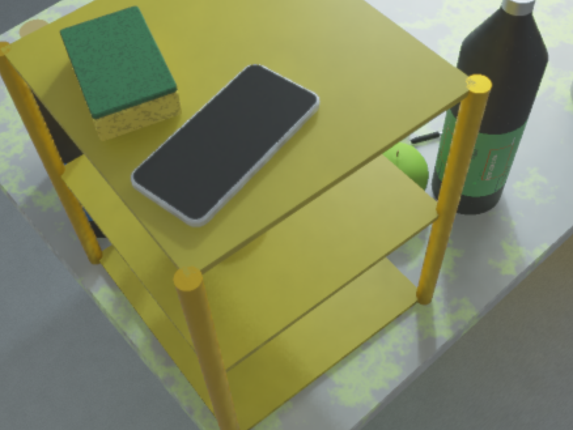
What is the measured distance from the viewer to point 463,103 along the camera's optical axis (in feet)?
1.997

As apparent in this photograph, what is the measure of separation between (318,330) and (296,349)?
3.5 centimetres

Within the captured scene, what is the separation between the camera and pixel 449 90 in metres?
0.593

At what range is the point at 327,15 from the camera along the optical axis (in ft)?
2.122

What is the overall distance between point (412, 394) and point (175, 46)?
120.7 cm

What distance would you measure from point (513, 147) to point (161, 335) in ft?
1.487

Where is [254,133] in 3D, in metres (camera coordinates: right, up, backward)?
(-0.024, 0.061, -0.564)

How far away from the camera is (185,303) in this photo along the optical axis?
0.517 metres

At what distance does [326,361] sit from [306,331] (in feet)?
0.139

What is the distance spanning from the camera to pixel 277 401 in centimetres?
81.6

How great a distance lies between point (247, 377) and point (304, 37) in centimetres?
39.0

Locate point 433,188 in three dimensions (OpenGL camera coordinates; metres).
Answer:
(0.187, 0.033, -0.968)

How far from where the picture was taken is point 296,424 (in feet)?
2.654

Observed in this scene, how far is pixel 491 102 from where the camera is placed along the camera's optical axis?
2.579 ft

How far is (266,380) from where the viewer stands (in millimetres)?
829

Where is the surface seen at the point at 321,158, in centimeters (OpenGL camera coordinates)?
(2.6, 4.2, -55.9)

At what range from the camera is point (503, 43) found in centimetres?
74.4

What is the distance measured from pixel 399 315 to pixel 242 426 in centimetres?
22.2
